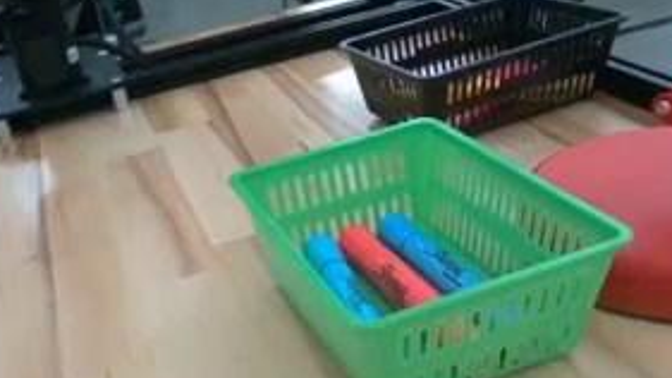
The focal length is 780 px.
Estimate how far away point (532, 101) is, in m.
0.51
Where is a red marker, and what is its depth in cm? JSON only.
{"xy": [393, 278], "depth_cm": 35.4}
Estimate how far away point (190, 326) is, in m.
0.39
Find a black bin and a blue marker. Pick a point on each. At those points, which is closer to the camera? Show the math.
Black bin: pixel (484, 63), depth ≈ 47.8 cm
Blue marker: pixel (441, 271), depth ≈ 35.2 cm
Comparison: 35.2 < 47.8
Closer: blue marker
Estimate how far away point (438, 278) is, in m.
0.35
